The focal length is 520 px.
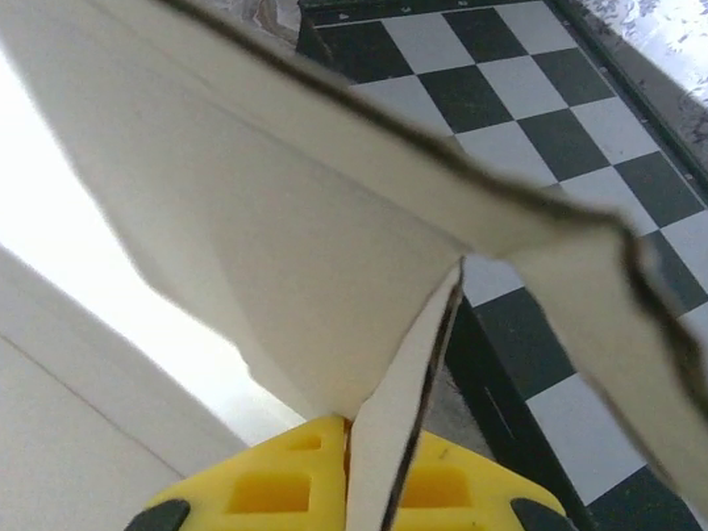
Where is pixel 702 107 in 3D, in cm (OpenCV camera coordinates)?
(22.7, -10.4, 33.4)

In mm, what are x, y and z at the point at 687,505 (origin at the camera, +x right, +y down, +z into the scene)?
(123, 88, 193)

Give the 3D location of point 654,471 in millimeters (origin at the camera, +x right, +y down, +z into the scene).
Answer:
(112, 77, 196)

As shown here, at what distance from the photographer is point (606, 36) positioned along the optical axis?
33.4cm

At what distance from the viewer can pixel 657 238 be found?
0.25 meters

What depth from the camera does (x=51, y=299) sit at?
7.72 inches

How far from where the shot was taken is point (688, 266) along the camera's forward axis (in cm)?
24.8

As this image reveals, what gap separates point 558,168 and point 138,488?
0.748 feet

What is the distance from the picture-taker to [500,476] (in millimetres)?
70

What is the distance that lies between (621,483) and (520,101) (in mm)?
184

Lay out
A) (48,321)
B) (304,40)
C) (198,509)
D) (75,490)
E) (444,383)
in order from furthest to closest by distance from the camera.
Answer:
(304,40), (444,383), (48,321), (75,490), (198,509)

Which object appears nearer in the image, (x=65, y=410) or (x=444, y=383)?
(x=65, y=410)

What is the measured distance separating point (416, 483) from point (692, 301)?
22.2 cm

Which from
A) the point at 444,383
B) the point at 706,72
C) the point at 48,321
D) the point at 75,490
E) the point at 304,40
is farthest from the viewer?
the point at 706,72

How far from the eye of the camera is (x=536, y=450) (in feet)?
0.64

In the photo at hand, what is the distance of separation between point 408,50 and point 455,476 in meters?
0.24

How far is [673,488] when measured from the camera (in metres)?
0.20

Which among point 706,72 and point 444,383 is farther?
point 706,72

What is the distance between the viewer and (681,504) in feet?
0.63

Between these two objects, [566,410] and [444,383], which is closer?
[566,410]

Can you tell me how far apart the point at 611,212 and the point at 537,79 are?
88 mm

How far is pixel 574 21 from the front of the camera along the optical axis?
1.036ft

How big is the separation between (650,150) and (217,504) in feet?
0.97
